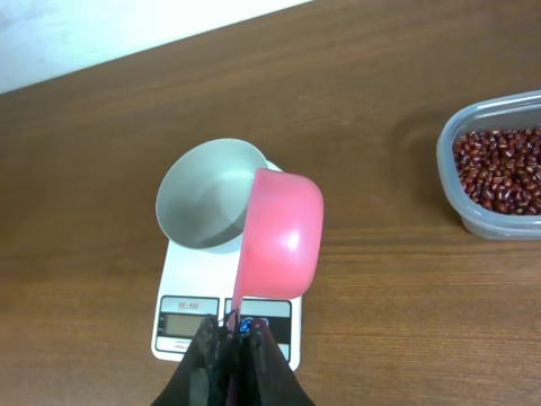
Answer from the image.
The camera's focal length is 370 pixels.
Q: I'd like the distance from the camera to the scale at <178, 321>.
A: 37cm.
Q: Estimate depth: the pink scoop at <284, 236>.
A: 11cm.
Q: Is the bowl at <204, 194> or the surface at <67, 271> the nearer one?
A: The bowl at <204, 194>.
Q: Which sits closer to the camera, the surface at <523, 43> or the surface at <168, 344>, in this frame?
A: The surface at <168, 344>.
